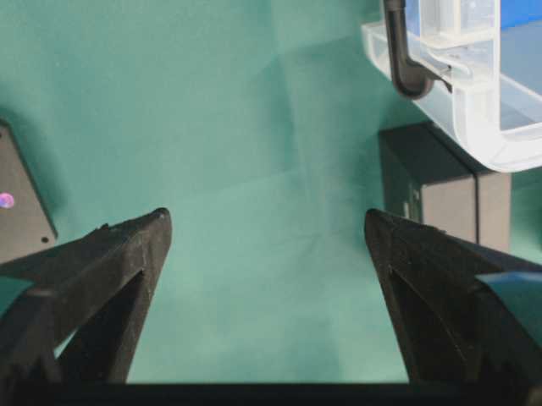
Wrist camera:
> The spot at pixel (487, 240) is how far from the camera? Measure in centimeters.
33.7 cm
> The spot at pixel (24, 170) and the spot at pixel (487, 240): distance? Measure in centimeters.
30.0 cm
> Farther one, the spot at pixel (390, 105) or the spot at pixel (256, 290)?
The spot at pixel (256, 290)
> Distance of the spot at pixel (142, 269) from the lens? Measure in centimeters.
14.2 cm
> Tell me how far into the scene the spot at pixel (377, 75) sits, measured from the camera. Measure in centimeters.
37.2 cm
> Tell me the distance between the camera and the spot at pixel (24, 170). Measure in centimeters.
35.1 cm
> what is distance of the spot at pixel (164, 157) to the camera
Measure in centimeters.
37.9 cm
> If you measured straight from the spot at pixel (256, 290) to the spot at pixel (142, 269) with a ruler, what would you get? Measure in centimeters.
30.8 cm
